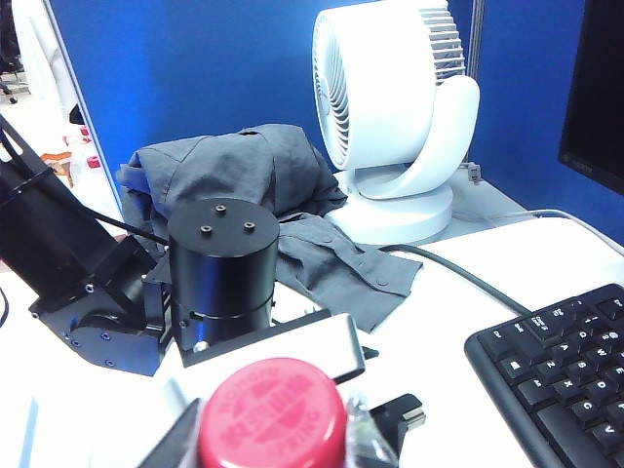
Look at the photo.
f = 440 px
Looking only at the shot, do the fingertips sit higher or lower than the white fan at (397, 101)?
lower
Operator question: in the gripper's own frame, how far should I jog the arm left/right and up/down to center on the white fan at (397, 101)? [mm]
right: 87 millimeters; down: 50 millimeters
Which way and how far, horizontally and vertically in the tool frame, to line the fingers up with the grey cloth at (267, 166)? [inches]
left: 2.2 inches; down: 4.7 inches
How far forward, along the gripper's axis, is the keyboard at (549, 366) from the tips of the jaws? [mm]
179 millimeters
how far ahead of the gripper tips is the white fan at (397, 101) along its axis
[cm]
43.0 centimeters
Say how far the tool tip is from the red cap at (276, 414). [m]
0.003 meters
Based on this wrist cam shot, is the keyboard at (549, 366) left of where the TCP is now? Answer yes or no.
no
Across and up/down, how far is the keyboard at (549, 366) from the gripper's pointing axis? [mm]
right: 182 millimeters; down: 183 millimeters
